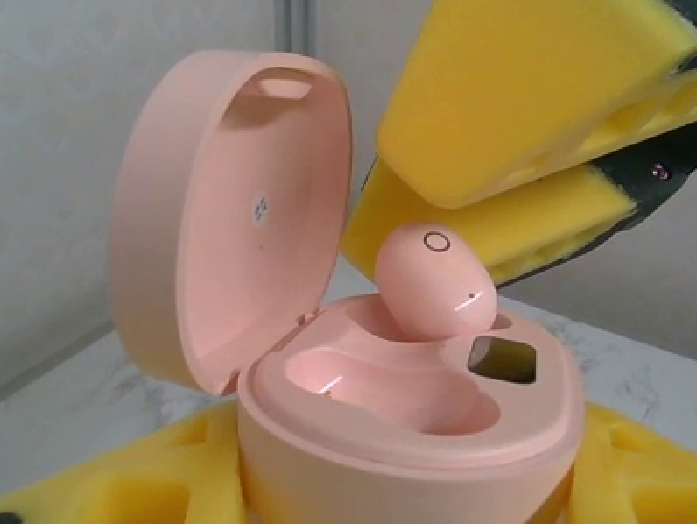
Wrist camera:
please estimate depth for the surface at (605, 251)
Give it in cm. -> 70.5cm
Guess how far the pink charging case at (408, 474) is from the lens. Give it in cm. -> 6.1cm
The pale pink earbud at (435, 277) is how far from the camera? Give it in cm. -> 9.3cm
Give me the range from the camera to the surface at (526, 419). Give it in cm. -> 7.0cm
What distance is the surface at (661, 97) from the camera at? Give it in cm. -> 8.6cm
